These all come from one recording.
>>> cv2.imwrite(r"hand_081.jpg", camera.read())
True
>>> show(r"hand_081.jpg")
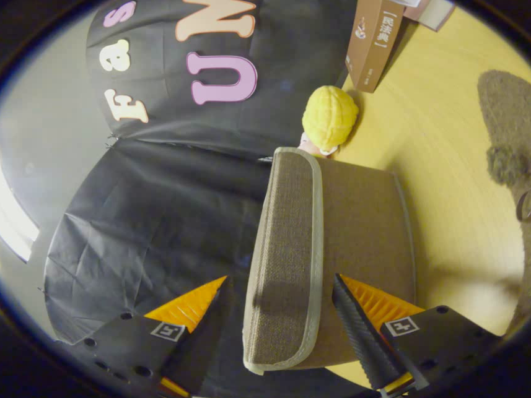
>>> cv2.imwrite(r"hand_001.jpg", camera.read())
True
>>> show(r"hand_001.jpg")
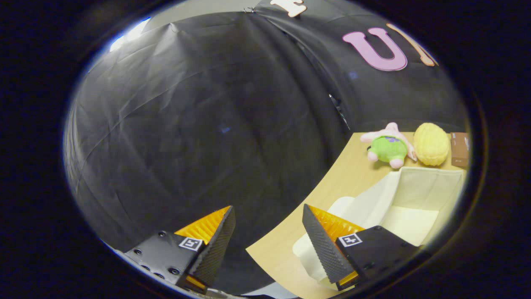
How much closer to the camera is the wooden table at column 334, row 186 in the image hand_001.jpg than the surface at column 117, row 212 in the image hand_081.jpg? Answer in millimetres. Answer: 375 mm
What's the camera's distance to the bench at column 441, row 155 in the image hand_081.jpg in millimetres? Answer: 168 mm
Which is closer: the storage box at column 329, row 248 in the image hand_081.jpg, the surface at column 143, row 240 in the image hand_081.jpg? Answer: the storage box at column 329, row 248 in the image hand_081.jpg
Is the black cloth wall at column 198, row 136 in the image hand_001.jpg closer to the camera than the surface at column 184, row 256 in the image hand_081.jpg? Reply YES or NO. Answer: YES
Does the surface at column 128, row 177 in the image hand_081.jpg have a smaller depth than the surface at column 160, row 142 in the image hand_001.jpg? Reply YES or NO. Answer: NO
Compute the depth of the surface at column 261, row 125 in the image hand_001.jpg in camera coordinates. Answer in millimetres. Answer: 543 mm
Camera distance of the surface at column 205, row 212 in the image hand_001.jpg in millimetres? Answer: 437 mm
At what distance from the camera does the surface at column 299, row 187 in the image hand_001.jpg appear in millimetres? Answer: 612 mm
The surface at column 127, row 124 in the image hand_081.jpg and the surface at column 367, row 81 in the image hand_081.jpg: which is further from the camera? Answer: the surface at column 127, row 124 in the image hand_081.jpg
